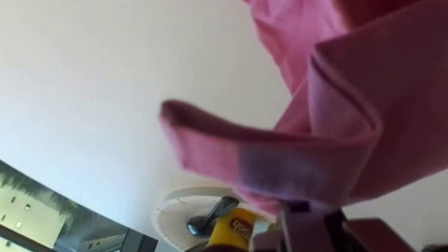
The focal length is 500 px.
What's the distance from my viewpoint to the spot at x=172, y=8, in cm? 30.8 cm
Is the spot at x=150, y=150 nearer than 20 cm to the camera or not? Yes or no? no
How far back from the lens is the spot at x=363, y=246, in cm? 12.5 cm
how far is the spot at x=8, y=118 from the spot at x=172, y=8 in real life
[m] 0.283 m
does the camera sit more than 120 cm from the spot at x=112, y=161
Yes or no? no
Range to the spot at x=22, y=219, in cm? 352.0 cm
